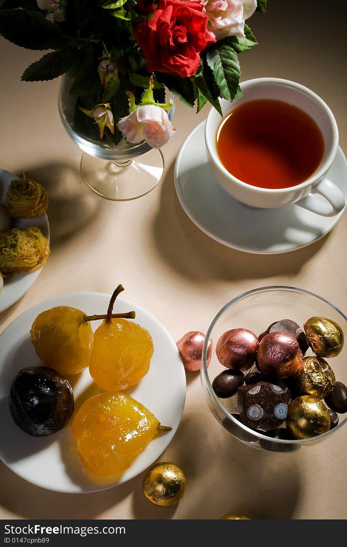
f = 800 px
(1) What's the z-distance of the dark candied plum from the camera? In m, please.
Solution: roughly 0.561 m
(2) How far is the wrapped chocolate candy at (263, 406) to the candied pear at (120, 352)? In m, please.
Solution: roughly 0.109 m
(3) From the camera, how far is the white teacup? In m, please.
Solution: roughly 0.606 m
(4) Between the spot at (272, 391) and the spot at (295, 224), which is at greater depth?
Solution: the spot at (295, 224)
